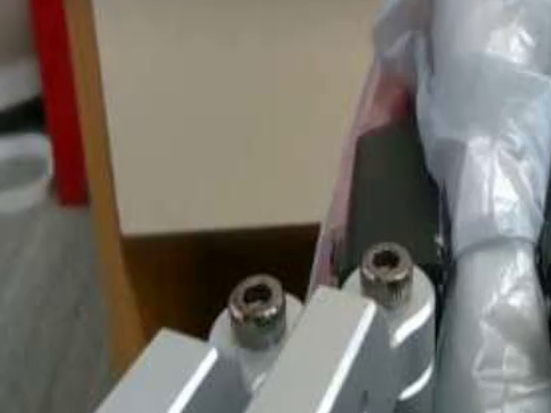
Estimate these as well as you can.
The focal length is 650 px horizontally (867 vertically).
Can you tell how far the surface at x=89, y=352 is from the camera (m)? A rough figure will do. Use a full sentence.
The estimated depth of the surface at x=89, y=352 from the camera is 0.75 m.
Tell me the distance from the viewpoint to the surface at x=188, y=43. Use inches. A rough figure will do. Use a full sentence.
From where the picture was taken, the surface at x=188, y=43 is about 13 in away.
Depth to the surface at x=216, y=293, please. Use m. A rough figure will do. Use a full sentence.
Seen from the camera, the surface at x=216, y=293 lies at a depth of 0.69 m.
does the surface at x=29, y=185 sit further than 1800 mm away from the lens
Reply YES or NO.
NO
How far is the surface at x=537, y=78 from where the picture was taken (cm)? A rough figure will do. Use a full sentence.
Seen from the camera, the surface at x=537, y=78 lies at a depth of 9 cm.
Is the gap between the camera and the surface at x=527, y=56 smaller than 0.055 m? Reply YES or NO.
NO
